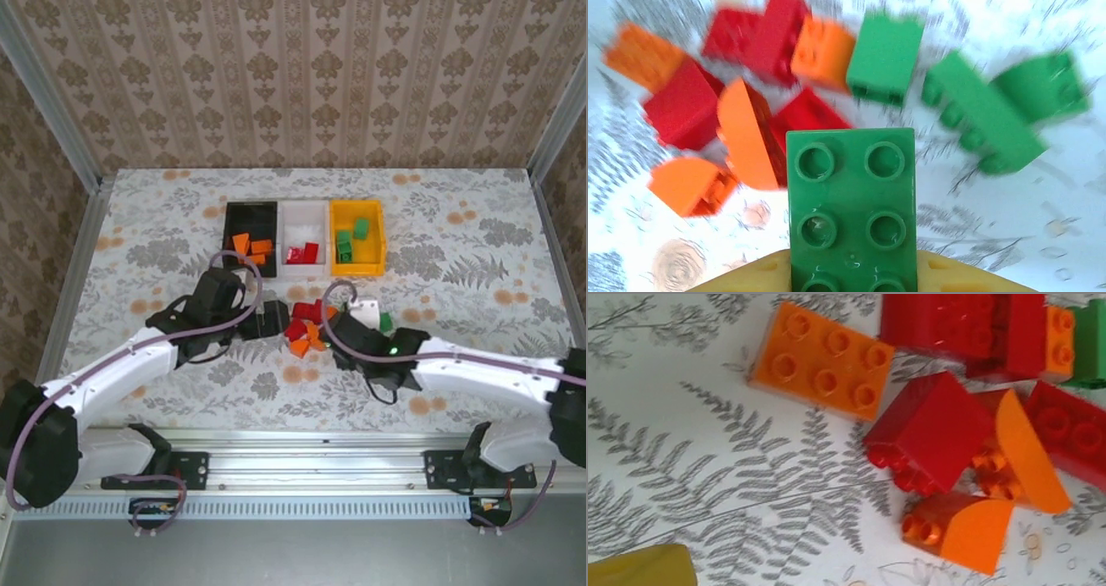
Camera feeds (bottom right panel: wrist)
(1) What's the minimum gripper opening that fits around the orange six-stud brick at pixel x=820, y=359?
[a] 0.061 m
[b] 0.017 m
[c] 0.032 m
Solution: c
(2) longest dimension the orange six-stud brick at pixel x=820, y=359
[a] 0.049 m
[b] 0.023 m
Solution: a
